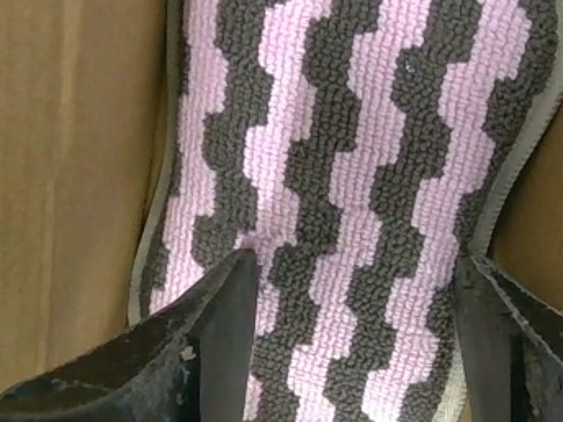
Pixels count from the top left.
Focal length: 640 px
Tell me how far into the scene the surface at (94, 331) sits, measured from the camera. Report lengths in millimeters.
Approximately 151 millimeters.
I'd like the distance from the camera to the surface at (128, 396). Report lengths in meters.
Approximately 0.074 meters.
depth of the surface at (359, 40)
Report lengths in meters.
Approximately 0.132 meters.
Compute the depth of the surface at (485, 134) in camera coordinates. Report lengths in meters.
Approximately 0.134 meters.
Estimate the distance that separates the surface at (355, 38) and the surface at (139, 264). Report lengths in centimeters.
Approximately 7.9 centimeters.
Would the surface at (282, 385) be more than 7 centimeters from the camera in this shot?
Yes.
